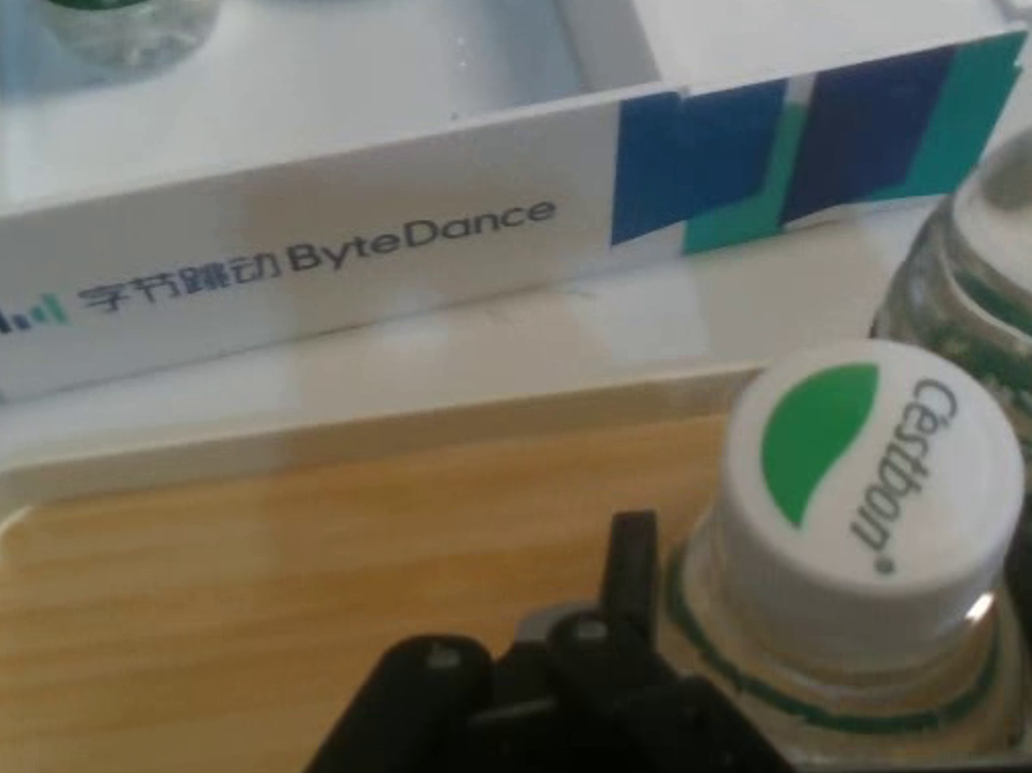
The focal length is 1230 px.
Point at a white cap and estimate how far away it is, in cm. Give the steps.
Location: (871, 490)
Endpoints: (842, 665), (894, 343)
Size in the image = √((894 − 842)² + (665 − 343)²) = 326 px
Actual size ≈ 4.0 cm
Depth = focal length × actual size / size in the image = 1230 × 4.0 / 326 = 15.1 cm
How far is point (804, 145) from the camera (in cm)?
35.4
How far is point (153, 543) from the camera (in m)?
0.328
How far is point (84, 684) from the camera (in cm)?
31.0
